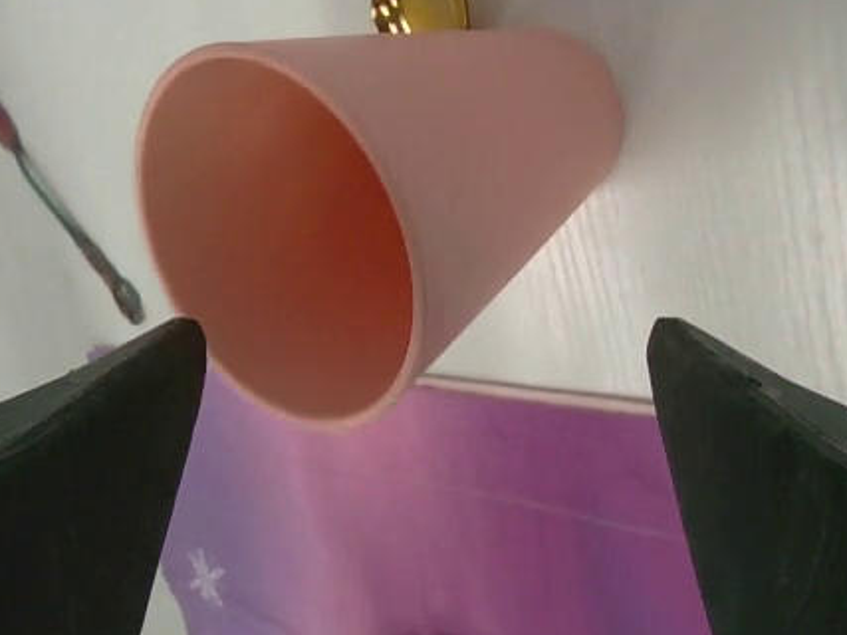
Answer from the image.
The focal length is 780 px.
If an outpainting tool extended the scene outward past the cup at (375, 217), away from the fork at (30, 185), which border would grow, left or right?
Answer:
right
If something were placed exactly halfway between the cup at (375, 217) and the fork at (30, 185), would it appear to the left of the cup at (375, 217)?
Answer:
yes
If the camera moved only as far as the cup at (375, 217) is away, would it still fall short of the fork at (30, 185)?
Answer:
yes
